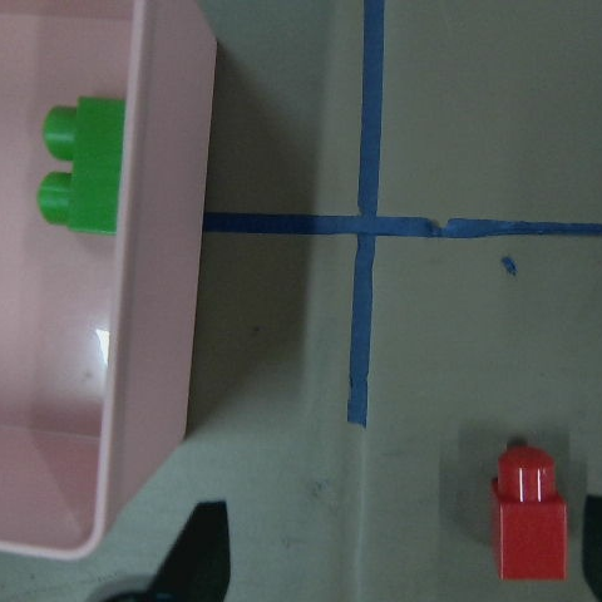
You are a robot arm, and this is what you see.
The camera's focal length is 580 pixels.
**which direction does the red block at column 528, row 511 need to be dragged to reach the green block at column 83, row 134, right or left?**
left

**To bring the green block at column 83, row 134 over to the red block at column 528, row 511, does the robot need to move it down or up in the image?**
down

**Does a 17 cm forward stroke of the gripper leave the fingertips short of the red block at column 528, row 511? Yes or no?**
no

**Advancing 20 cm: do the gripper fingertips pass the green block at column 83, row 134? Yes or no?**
yes

